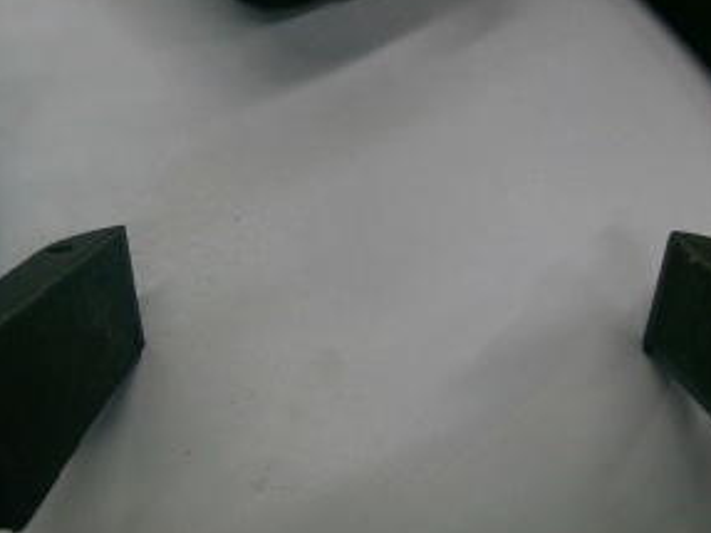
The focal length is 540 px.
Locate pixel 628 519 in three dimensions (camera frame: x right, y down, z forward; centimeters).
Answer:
(4.4, 4.0, 8.5)

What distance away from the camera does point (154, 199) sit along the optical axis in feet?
0.355

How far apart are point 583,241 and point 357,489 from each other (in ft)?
0.213

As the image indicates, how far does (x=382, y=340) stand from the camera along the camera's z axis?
9.7cm

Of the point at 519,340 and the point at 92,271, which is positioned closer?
the point at 92,271

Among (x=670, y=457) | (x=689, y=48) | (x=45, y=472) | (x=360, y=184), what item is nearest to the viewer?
(x=45, y=472)

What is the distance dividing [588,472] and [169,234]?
3.41 inches

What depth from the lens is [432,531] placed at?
3.28 inches

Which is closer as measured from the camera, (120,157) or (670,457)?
(670,457)

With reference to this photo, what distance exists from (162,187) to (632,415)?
0.099 metres

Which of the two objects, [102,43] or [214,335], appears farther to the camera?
[102,43]

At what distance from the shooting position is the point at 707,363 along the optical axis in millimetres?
75

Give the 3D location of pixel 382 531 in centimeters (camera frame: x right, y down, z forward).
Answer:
(0.4, 4.1, 8.3)

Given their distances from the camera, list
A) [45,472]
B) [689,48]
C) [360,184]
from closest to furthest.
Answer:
[45,472] < [360,184] < [689,48]

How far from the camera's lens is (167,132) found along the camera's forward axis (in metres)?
0.116

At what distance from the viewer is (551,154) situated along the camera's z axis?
0.117 m

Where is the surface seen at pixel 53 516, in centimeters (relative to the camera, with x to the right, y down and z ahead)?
(-4.7, 3.9, 8.2)

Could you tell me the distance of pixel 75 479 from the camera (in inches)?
3.33

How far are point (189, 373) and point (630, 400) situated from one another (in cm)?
7.7

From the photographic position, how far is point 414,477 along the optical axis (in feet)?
0.285

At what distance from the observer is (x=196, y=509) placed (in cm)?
8.3

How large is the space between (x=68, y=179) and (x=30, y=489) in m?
0.068

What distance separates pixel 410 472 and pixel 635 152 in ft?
0.280
